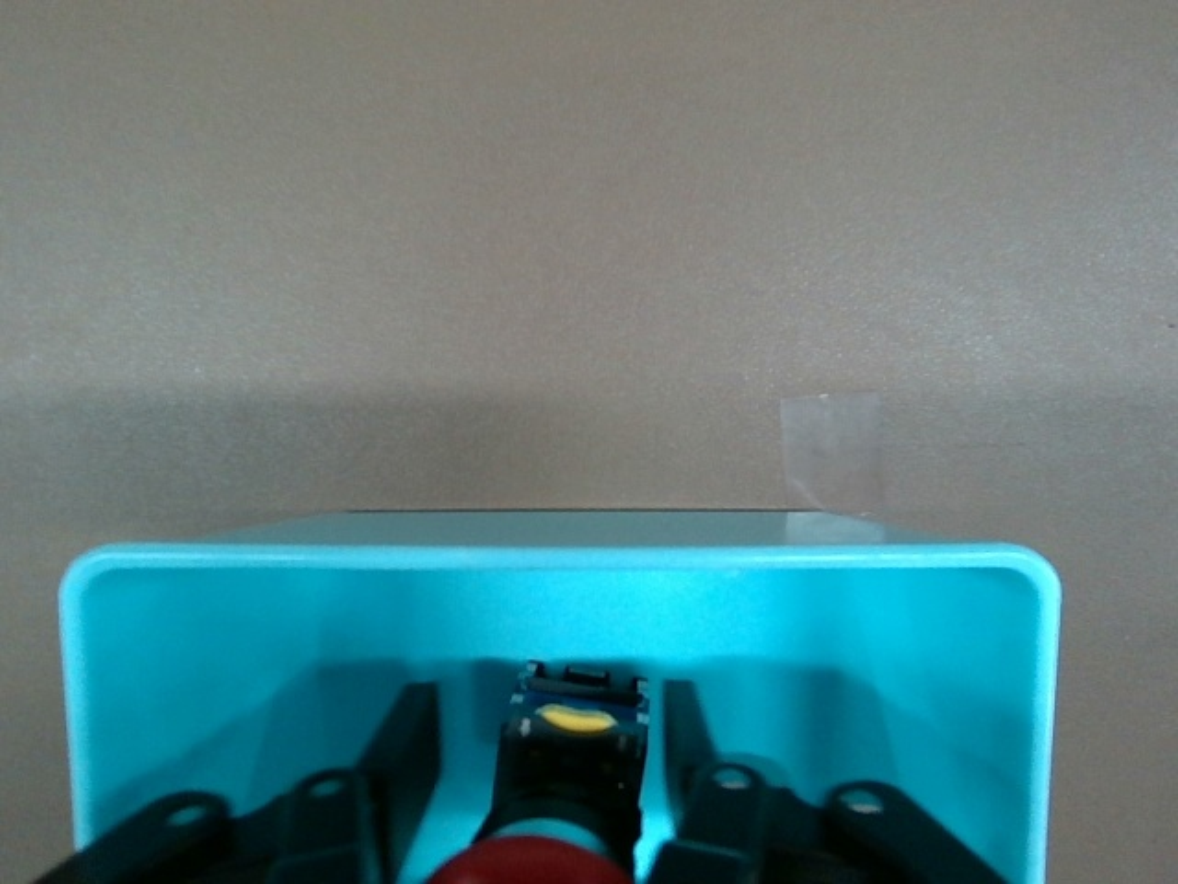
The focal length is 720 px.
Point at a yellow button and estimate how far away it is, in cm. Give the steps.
Pixel: (571, 719)
Edge pixels: (539, 714), (616, 725)
Apparent span = √((616 - 539)² + (725 - 714)²) = 78 px
Real span ≈ 1.4 cm
Distance from the camera = focal length · real span / apparent span = 720 · 1.4 / 78 = 12.9 cm
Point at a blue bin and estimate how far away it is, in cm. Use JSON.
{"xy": [853, 649], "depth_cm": 16.3}
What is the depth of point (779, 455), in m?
0.17
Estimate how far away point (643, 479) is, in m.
0.17
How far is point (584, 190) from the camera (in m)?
0.17
